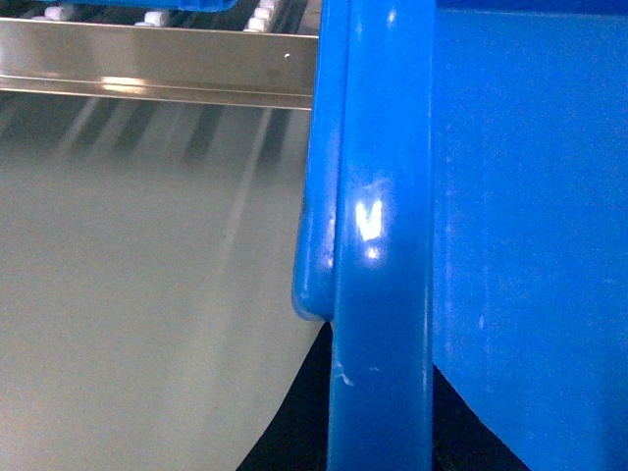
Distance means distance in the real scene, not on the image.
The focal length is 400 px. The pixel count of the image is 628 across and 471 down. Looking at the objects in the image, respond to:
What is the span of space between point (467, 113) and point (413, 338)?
0.205 metres

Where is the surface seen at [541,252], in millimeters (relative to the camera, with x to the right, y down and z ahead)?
(123, 5, 221)

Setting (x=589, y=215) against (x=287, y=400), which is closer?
(x=287, y=400)

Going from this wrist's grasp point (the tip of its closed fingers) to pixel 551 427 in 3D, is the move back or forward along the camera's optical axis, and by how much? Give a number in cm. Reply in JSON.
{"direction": "forward", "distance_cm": 9.3}

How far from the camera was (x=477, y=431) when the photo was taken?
0.207 ft

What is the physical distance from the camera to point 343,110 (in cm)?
7.0

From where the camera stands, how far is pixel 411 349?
6.2 cm

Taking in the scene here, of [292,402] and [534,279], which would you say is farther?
[534,279]

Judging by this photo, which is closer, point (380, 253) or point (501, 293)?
point (380, 253)

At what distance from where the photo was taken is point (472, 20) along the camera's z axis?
24.3 cm

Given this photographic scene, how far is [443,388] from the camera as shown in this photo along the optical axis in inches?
2.77

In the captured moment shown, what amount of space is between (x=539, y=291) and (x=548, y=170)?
70 mm

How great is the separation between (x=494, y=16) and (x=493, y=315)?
18.4cm

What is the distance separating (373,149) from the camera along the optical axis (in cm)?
6.7

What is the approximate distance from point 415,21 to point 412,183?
0.030m

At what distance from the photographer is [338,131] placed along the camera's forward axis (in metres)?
0.071

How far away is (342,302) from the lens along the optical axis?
63mm

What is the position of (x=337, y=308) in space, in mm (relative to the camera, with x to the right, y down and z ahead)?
(2, 11, 64)

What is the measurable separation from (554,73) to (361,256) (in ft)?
0.804

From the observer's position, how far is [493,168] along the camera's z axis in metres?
0.225

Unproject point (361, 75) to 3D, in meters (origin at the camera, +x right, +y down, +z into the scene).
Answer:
(0.007, -0.030, 0.069)

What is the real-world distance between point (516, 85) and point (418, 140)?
0.214m

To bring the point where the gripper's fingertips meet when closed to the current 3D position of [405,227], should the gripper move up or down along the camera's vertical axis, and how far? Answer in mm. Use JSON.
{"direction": "up", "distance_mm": 25}

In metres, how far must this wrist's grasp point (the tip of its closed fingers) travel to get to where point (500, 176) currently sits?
0.167

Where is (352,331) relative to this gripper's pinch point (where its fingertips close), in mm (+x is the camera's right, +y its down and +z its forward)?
(-4, -9, -39)
